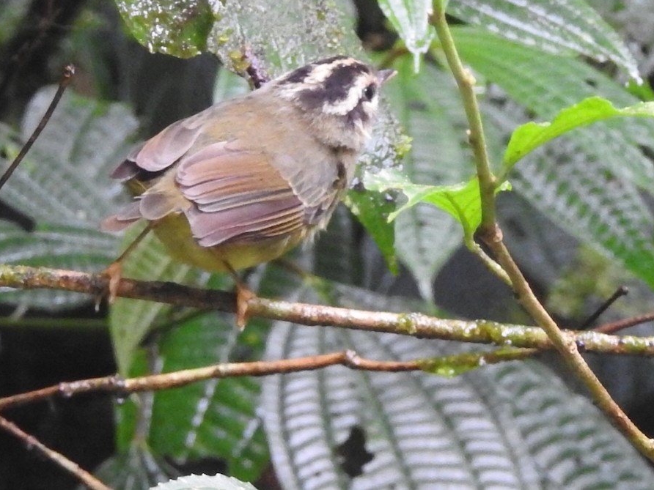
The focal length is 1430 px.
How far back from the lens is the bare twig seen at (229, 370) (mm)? The camera is 438 mm from the bare twig seen at (229, 370).
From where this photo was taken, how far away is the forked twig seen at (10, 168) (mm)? About 418 mm from the camera.
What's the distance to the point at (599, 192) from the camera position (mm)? 576 mm, roughly.
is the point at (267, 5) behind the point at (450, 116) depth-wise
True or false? False
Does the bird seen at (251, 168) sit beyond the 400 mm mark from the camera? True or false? True
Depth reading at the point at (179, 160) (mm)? It's about 509 mm away.
